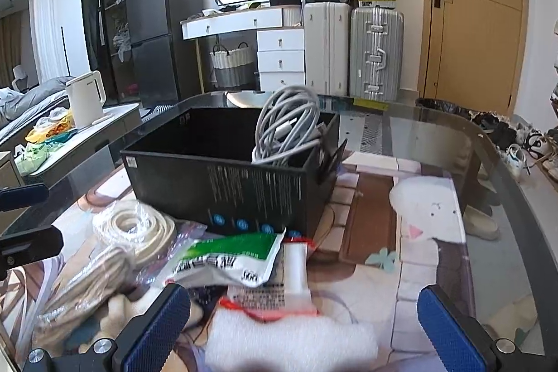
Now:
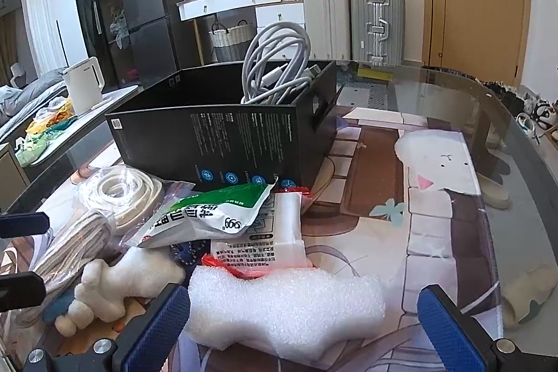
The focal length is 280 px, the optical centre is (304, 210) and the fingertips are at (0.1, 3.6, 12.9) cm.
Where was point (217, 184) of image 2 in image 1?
[229, 229]
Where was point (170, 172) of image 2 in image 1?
[182, 212]
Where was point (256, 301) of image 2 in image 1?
[271, 341]
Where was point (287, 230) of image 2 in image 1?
[296, 280]
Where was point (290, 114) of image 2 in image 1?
[301, 177]
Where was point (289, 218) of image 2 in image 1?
[297, 269]
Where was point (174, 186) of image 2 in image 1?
[186, 225]
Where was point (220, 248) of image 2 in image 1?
[236, 293]
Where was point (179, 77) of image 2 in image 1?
[188, 115]
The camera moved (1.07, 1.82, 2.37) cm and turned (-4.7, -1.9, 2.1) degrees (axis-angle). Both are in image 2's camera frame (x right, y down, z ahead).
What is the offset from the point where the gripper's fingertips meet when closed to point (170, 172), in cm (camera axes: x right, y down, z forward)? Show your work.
Same point in image 1: (182, 212)
Lens distortion: too large to triangulate
Depth by eye ≈ 20.9 cm
Right of the camera ≈ -11.1 cm
Down from the camera ≈ -3.1 cm
From the fingertips = (right, down, depth) - fingertips = (-11.1, -3.1, 20.9) - (0.1, 3.6, 12.9) = (-11.2, -6.7, 8.0) cm
Between the fingers? no
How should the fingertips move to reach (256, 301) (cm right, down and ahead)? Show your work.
Same point in image 1: (271, 341)
Lens distortion: large, but it has little effect on this depth
Without the rotation = (271, 341) rotated by (4.7, 1.9, -2.1) degrees = (286, 315)
Parallax in x = 286 - 256 = 30 px
Pixels from centre = 286 - 304 = -18 px
Depth = (focal length · move right - pixels from centre · move ahead) / parallax = (280 · 1.07 - (-18) · 2.37) / 30 = (299.6 - (-42.66)) / 30 = 342.26 / 30 = 11.4 cm
Right of the camera ≈ -2.1 cm
Down from the camera ≈ 3.9 cm
From the fingertips = (right, down, depth) - fingertips = (-2.1, 3.9, 11.4) - (0.1, 3.6, 12.9) = (-2.2, 0.3, -1.5) cm
Between the fingers? maybe
